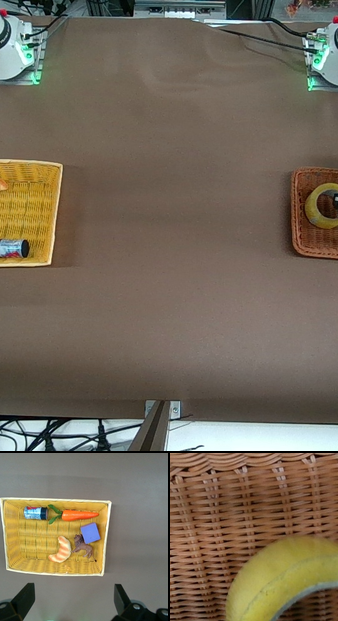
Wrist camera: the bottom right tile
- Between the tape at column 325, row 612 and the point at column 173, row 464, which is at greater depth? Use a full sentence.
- Looking at the tape at column 325, row 612 and the point at column 173, row 464, the one further back is the tape at column 325, row 612.
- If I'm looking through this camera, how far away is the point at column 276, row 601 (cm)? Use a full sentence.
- In this image, the depth of the point at column 276, row 601 is roughly 12.5 cm.
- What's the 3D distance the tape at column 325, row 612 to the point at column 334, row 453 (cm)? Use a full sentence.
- The point at column 334, row 453 lies at a distance from the tape at column 325, row 612 of about 11.8 cm.
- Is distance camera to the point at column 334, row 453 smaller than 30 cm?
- yes
